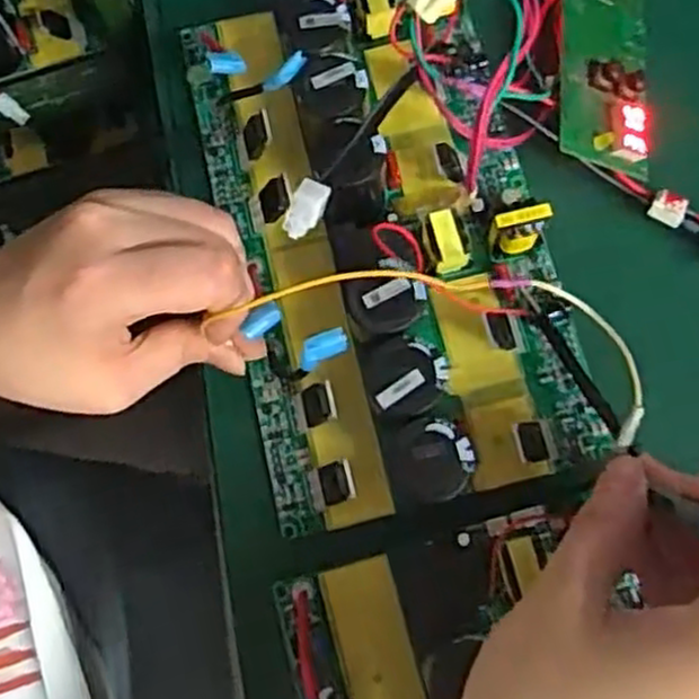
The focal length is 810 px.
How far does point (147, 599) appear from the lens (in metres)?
0.543

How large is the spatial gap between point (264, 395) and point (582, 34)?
0.215m

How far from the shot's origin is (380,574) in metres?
0.335

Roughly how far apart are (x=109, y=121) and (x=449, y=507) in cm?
31.3

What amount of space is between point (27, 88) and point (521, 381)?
1.131 feet

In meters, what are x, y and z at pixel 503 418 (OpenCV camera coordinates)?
(0.064, 0.028, 0.347)

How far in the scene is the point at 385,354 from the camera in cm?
30.3

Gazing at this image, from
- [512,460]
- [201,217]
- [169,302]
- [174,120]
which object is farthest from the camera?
[174,120]

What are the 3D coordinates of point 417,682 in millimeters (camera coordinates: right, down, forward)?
(26, 123, 324)

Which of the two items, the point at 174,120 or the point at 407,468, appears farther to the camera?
the point at 174,120

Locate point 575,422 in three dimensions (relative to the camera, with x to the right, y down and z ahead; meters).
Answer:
(0.094, 0.029, 0.345)

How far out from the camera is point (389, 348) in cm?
30.3

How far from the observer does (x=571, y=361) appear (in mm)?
326

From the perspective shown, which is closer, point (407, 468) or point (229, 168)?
point (407, 468)

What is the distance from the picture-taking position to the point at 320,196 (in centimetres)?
27.5

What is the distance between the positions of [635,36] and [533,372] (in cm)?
16.7

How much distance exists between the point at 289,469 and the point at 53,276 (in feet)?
0.420

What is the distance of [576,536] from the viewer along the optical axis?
268 millimetres

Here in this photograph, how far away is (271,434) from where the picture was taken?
350 mm

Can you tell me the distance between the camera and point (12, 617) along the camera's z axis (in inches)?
11.03

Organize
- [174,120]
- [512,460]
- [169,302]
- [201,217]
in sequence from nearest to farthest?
1. [169,302]
2. [201,217]
3. [512,460]
4. [174,120]

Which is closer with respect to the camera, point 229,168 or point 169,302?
point 169,302

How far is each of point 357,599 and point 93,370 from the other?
0.449ft
